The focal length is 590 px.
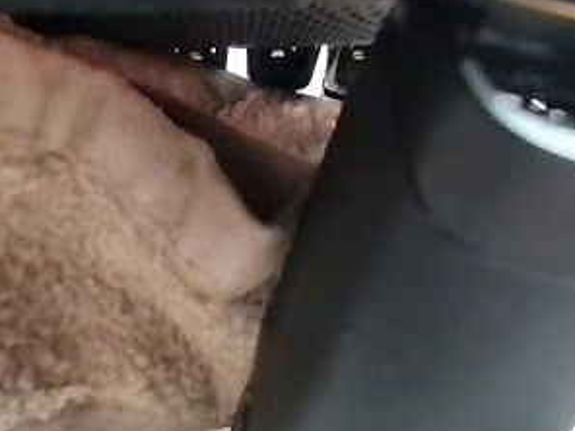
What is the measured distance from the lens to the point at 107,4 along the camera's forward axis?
66mm

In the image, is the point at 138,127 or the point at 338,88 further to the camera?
the point at 338,88

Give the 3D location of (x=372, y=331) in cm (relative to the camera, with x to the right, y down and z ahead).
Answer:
(1.0, 1.3, 7.0)

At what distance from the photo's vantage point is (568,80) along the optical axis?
0.209ft

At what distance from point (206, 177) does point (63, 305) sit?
0.104 ft

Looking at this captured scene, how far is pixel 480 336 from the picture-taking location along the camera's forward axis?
2.65 inches

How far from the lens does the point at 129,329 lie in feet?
0.316

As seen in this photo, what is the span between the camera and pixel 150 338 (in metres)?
0.097

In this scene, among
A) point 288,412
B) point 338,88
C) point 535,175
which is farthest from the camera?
point 338,88

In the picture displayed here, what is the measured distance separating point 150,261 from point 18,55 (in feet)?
0.119

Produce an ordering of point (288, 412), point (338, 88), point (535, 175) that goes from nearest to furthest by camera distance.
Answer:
point (535, 175), point (288, 412), point (338, 88)

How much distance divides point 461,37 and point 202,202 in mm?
44

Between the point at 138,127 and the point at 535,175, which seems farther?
the point at 138,127

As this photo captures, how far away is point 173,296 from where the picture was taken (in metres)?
0.092

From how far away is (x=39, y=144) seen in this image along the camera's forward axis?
84 mm

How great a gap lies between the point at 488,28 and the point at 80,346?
0.254ft

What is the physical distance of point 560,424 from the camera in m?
0.074

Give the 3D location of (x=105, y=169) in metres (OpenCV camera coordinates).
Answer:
(-0.027, -0.007, 0.086)

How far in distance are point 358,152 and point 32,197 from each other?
0.167 ft

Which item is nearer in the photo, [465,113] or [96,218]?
[465,113]

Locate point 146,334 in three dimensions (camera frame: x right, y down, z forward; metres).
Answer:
(-0.023, 0.020, 0.097)

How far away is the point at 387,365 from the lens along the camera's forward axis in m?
0.072
